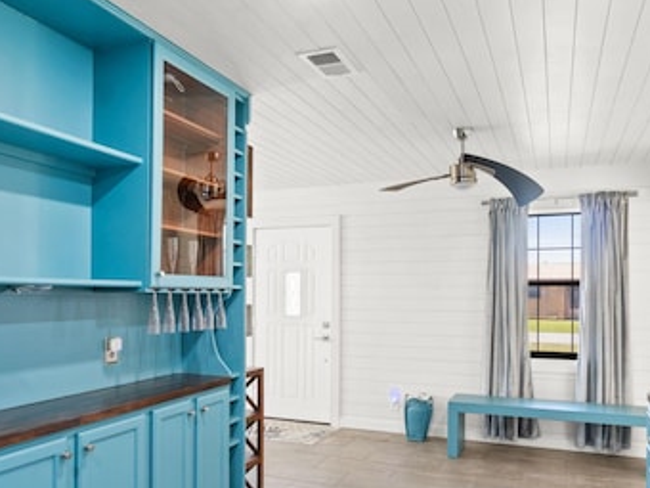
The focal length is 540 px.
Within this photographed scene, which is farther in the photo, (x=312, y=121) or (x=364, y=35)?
(x=312, y=121)

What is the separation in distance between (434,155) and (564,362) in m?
2.33

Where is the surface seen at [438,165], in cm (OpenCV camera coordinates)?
(106, -71, 503)

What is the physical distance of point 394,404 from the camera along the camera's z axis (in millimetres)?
5509

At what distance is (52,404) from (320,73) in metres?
2.13

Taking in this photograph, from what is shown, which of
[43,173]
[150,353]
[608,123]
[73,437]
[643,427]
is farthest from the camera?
[643,427]

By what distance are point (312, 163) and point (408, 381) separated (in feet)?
7.93

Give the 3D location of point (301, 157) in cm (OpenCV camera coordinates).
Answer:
(-20, -73, 487)

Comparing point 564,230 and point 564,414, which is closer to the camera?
point 564,414

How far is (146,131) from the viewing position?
2697 mm

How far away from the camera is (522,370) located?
16.3ft

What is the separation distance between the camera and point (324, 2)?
237 cm

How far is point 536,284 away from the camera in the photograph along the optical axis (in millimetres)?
5209

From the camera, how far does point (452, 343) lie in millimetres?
5377

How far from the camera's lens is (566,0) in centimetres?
226

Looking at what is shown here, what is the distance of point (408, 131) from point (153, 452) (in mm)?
2758

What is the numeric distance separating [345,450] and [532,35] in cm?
375

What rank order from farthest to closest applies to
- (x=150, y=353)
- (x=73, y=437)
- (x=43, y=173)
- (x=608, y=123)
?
1. (x=608, y=123)
2. (x=150, y=353)
3. (x=43, y=173)
4. (x=73, y=437)

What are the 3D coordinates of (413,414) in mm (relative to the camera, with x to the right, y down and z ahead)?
(887, 1693, 5163)

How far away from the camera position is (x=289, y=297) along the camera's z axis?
241 inches

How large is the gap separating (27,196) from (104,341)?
769 mm

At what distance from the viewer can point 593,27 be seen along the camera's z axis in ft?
8.07

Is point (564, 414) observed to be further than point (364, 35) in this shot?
Yes
